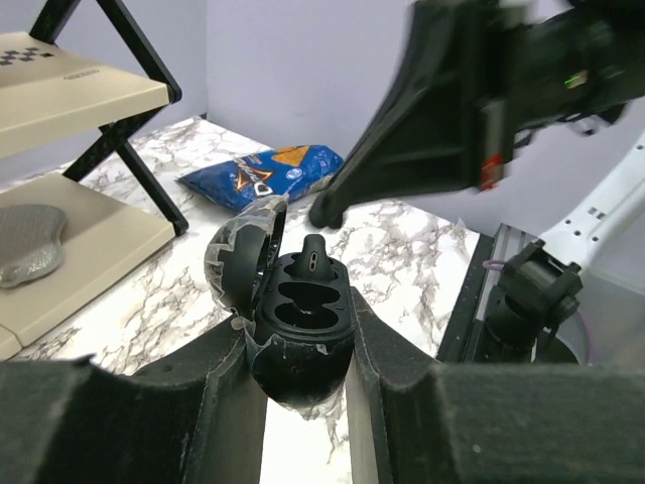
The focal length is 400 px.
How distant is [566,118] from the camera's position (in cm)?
23.7

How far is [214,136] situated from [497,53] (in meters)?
0.784

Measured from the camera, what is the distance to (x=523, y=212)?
756 millimetres

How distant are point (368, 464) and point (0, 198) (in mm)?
688

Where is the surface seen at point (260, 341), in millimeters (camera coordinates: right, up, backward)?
(-14, -21, -86)

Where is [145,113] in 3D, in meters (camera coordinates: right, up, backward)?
(-0.227, 0.168, -0.495)

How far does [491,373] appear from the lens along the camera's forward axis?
3.5 centimetres

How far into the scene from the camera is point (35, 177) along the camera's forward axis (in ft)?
2.129

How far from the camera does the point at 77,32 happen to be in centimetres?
64.8

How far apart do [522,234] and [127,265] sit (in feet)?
2.298

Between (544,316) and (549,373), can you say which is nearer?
(549,373)

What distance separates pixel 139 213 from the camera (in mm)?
578

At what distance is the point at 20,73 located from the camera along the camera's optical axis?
1.394 feet

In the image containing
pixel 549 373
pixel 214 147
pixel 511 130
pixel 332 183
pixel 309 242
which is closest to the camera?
pixel 549 373

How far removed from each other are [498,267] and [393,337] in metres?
0.620

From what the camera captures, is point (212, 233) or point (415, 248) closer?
point (212, 233)

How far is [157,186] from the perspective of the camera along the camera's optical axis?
584 mm

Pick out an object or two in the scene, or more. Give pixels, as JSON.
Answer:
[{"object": "charging case", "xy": [300, 321]}]
